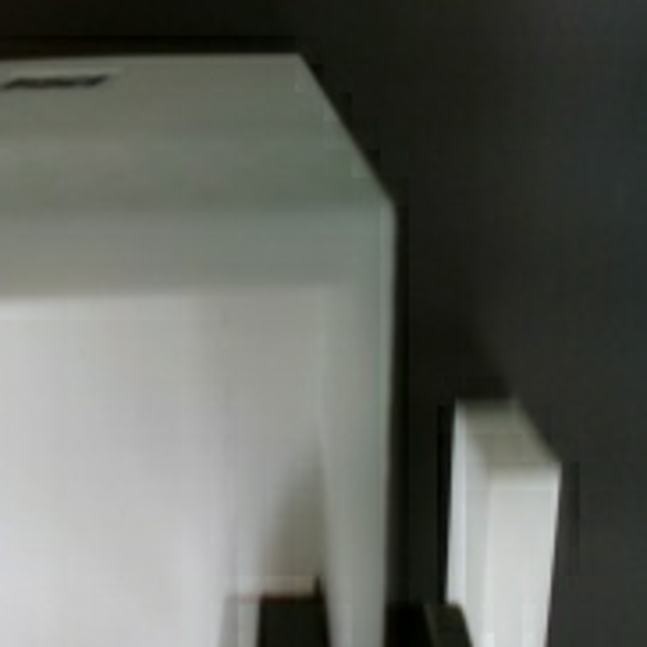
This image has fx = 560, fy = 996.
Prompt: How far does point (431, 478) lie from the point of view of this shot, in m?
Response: 0.195 meters

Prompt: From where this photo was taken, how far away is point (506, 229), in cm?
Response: 18.2 centimeters

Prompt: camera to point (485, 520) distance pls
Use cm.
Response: 17.2 centimeters

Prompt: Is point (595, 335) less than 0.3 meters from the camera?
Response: Yes

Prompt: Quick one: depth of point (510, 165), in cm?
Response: 17.8 centimeters

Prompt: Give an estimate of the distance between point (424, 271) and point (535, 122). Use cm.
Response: 4.2 centimeters

